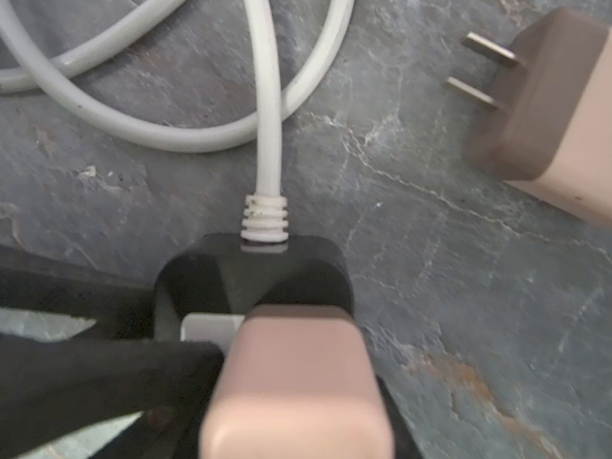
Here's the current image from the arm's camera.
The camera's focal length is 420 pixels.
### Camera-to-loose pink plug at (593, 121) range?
About 10.2 centimetres

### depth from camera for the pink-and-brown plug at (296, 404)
About 6.0 centimetres

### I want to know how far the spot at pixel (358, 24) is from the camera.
About 12.6 centimetres

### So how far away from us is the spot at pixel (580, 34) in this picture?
About 10.0 centimetres

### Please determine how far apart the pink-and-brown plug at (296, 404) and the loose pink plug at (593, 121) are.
About 9.6 centimetres

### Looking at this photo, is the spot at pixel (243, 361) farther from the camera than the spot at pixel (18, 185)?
No

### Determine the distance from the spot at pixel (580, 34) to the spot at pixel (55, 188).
About 15.6 centimetres

